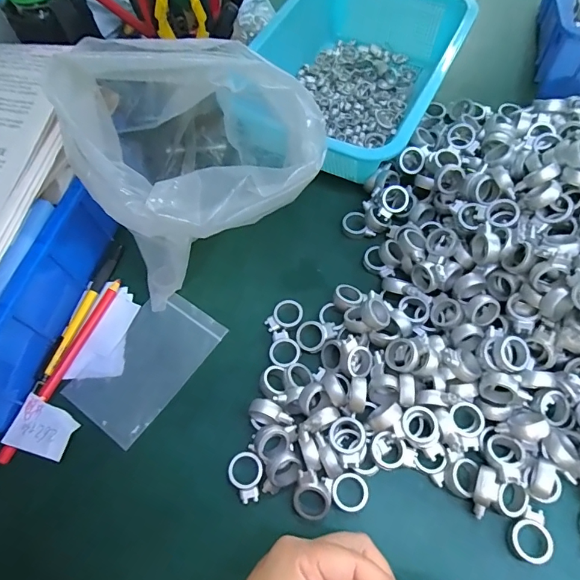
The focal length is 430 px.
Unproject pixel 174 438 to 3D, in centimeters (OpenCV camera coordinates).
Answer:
(-9.2, 11.8, 33.7)

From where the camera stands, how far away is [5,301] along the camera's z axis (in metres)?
0.307

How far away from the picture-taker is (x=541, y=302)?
0.318m

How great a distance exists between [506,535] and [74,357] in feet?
1.202

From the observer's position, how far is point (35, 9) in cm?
34.5

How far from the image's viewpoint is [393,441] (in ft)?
1.062

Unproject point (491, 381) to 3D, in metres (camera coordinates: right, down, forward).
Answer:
(0.150, 0.068, 0.317)

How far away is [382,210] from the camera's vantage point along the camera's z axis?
0.407 m

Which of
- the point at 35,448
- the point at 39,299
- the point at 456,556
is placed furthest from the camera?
the point at 39,299

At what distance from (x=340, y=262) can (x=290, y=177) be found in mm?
121

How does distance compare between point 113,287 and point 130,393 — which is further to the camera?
point 113,287

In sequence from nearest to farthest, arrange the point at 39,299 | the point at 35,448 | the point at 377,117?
the point at 35,448 < the point at 39,299 < the point at 377,117

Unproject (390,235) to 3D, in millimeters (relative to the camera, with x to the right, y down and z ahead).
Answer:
(96, -52, 405)

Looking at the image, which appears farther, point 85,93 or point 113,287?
point 113,287

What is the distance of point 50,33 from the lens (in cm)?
36.6

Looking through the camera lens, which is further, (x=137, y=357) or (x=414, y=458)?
(x=137, y=357)

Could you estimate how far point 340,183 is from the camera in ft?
1.443

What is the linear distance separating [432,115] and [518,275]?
219mm

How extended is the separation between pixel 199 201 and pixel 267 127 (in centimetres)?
10.0

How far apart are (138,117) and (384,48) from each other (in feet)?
1.101

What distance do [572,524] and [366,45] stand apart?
0.528 metres

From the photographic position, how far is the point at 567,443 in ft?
0.976

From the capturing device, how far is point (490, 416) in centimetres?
31.8
